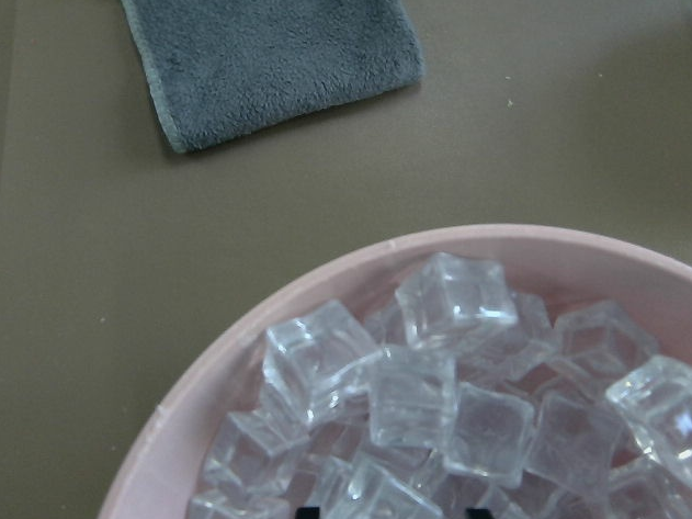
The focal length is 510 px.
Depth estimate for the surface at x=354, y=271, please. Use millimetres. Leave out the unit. 129
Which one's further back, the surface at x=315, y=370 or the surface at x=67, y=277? surface at x=67, y=277
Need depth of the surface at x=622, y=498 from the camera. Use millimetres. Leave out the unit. 144
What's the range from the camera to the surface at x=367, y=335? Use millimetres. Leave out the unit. 139
